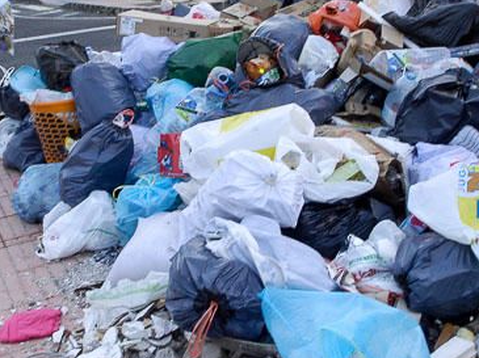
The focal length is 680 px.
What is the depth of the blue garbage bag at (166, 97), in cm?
459.6
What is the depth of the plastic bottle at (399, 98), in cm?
394.9
